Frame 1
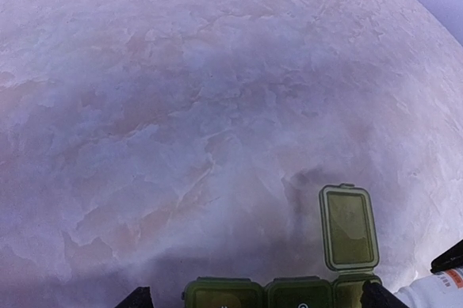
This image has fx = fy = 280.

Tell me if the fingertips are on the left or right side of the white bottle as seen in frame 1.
Left
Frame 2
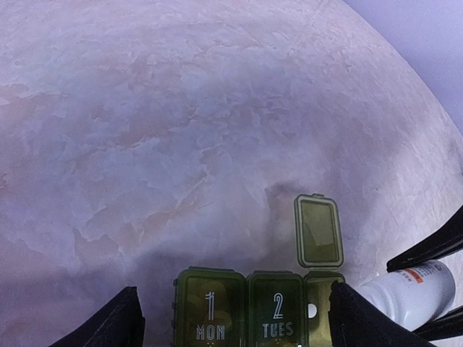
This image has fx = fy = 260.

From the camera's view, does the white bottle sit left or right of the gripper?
Right
